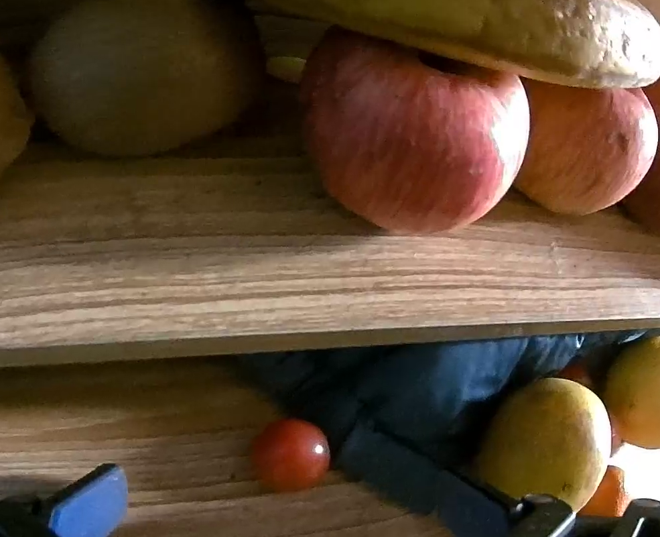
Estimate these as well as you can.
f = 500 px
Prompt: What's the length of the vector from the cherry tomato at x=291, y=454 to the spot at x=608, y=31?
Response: 14.7 cm

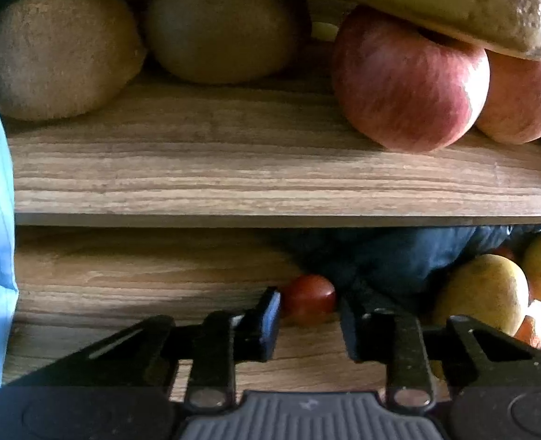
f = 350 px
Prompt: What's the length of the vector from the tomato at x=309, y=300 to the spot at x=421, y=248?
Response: 5.7 cm

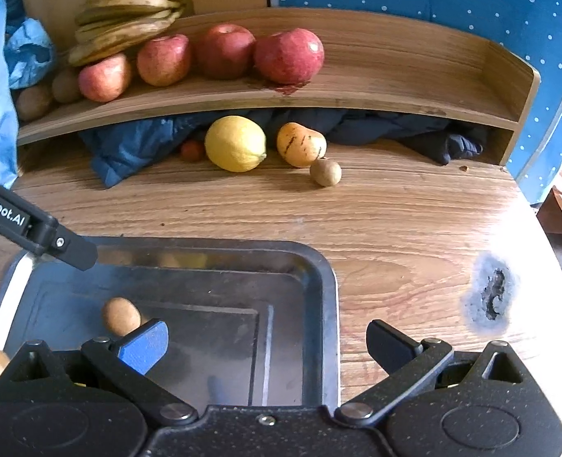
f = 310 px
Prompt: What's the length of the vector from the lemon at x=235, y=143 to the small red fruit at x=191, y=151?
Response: 6.7 cm

